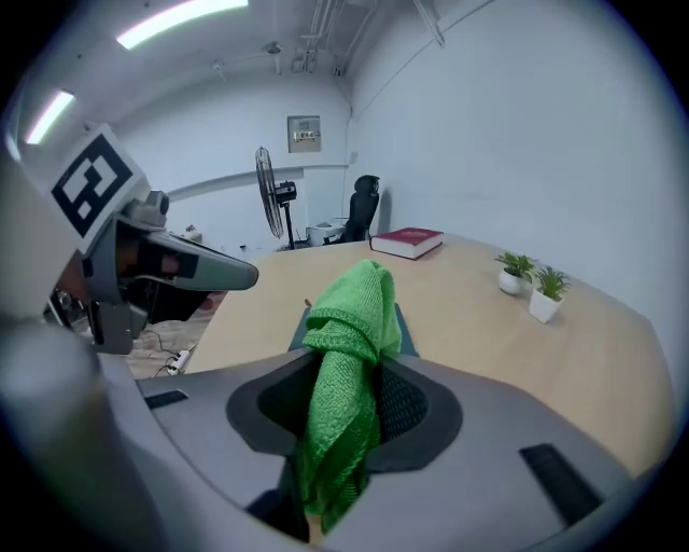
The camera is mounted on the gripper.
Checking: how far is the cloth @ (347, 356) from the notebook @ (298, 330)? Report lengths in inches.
approximately 6.0 in
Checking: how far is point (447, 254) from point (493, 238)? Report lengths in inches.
approximately 16.5 in
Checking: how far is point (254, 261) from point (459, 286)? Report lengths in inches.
approximately 23.8 in
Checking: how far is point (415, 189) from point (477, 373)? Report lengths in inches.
approximately 50.8 in
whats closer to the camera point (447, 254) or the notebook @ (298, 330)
the notebook @ (298, 330)
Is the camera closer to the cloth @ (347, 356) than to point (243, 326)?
yep
